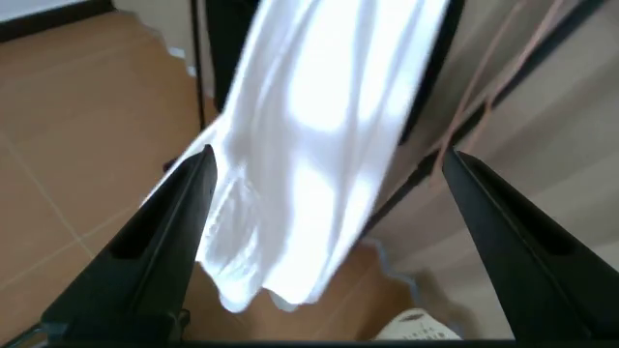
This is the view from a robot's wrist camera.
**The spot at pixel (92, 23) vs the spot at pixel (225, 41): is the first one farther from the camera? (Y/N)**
Y

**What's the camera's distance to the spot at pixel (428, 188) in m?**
0.96

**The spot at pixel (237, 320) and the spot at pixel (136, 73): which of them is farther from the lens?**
spot at pixel (136, 73)

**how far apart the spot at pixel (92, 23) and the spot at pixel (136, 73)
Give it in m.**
0.43

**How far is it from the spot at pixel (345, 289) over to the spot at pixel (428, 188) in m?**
0.59

